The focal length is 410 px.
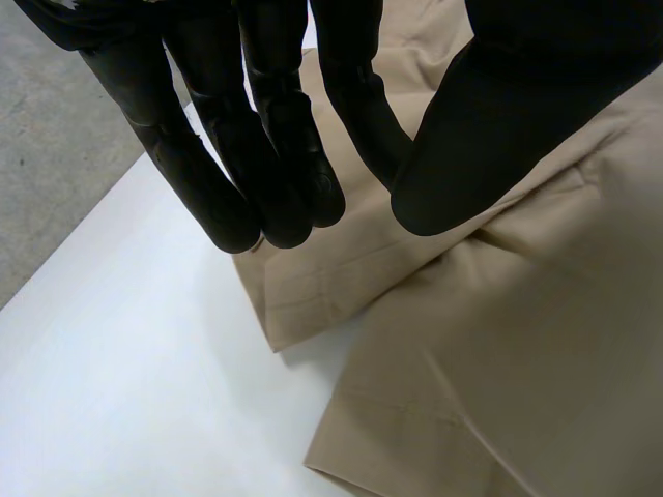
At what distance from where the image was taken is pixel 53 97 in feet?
1.696

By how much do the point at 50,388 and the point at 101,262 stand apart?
0.488 ft

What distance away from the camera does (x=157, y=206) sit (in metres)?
0.481

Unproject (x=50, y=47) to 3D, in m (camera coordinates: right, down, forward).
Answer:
(-0.350, -0.255, 0.500)

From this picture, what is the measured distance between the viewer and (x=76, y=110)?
536mm

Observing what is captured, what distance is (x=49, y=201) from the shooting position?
550 mm

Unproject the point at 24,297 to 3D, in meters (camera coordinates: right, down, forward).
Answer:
(-0.409, 0.061, 0.534)

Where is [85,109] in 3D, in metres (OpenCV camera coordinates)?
(-0.332, -0.192, 0.542)

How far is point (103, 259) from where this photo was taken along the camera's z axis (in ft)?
1.574

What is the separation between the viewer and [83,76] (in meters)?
0.529

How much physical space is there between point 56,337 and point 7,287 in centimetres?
18.6

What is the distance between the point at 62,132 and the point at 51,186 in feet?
0.248

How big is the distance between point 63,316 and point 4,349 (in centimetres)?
10.4

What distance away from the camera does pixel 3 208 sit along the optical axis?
52.1cm

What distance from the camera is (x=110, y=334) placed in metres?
0.388

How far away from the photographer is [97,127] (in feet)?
1.832

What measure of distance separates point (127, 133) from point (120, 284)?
0.879 ft

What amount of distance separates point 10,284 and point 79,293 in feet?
0.561
